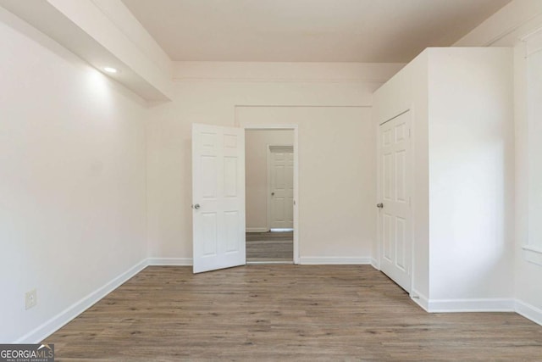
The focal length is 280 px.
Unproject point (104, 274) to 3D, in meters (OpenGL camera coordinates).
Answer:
(-1.75, -0.98, -2.96)

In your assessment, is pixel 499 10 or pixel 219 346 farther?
pixel 499 10

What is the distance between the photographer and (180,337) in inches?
85.2

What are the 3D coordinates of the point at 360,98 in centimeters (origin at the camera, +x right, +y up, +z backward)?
(128, 118, -402)

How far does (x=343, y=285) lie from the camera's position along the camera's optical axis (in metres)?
3.22

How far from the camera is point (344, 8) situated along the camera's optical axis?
2.71 metres

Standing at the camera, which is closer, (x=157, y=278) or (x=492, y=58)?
(x=492, y=58)

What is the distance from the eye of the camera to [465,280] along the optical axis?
257 centimetres

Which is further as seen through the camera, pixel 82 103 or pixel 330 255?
pixel 330 255

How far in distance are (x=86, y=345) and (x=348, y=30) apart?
12.4 ft

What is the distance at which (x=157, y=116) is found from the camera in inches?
156

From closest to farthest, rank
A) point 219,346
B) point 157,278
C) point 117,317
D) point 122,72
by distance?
point 219,346 → point 117,317 → point 122,72 → point 157,278

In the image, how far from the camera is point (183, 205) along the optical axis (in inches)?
157

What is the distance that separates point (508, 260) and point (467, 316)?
2.12 feet

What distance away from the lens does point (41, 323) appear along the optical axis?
7.00 feet

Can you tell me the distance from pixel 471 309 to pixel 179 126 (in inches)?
155

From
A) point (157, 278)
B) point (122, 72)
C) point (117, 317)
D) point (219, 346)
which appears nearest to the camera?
point (219, 346)

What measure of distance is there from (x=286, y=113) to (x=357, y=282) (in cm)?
243

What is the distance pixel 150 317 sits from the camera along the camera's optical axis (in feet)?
8.16

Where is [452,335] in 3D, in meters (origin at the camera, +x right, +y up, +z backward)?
(1.41, -1.20, -2.19)

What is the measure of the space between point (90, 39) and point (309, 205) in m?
3.08

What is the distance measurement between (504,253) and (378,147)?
1.76 metres

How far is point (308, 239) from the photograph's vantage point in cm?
405
